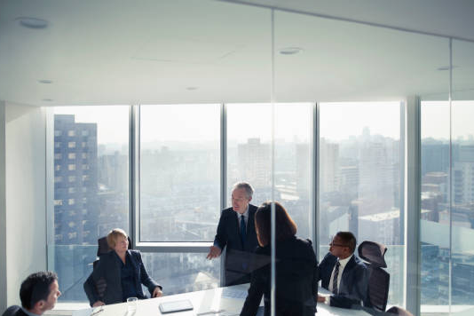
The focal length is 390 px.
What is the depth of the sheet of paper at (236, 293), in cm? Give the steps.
Endpoints: (222, 292), (247, 294)
Real span ≈ 20.5 cm
Span in the image = √((247 − 222)² + (294 − 292)²) = 25 px
Distance = focal length × real span ÷ span in the image = 390 × 20.5 ÷ 25 = 319.8 cm
